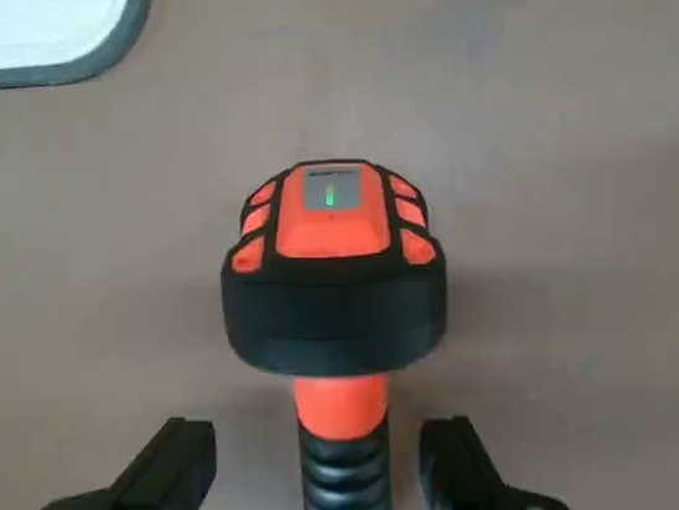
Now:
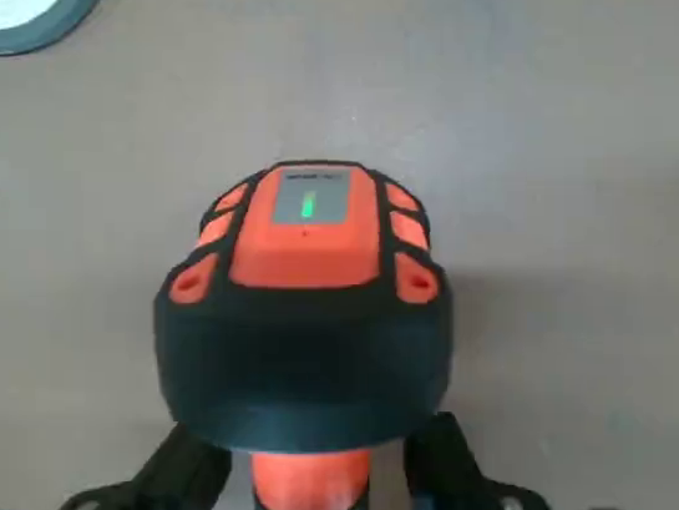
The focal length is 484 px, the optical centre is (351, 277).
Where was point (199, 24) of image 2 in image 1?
[225, 50]
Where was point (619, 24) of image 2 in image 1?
[576, 37]
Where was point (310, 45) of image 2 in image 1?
[319, 65]
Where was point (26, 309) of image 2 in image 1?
[86, 297]
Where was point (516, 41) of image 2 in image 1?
[491, 55]
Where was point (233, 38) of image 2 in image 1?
[254, 61]
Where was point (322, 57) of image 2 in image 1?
[329, 75]
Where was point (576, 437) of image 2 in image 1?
[554, 385]
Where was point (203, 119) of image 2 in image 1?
[231, 130]
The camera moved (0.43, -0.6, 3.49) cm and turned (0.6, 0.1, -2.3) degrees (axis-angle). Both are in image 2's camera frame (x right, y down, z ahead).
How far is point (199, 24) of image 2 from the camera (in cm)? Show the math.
Match in image 1: (225, 50)
Lens distortion: small
With the camera's turn undone = (225, 50) rotated by (-0.6, -0.1, 2.3) degrees = (234, 51)
Parallax in x = 234 - 199 = 35 px
Pixels from centre = 234 - 351 = -117 px
Depth = (focal length * move right - pixels from centre * move ahead) / parallax = (484 * 0.43 - (-117) * 3.49) / 35 = (208.12 - (-408.33)) / 35 = 616.45 / 35 = 17.6 cm
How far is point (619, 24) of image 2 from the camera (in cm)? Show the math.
Match in image 1: (576, 37)
Lens distortion: small
With the camera's turn undone = (576, 37) rotated by (-0.6, -0.1, 2.3) degrees = (583, 53)
Parallax in x = 583 - 619 = -36 px
Pixels from centre = 583 - 351 = 232 px
Depth = (focal length * move right - pixels from centre * move ahead) / parallax = (484 * 0.43 - 232 * 3.49) / (-36) = (208.12 - 809.68) / (-36) = -601.56 / (-36) = 16.7 cm
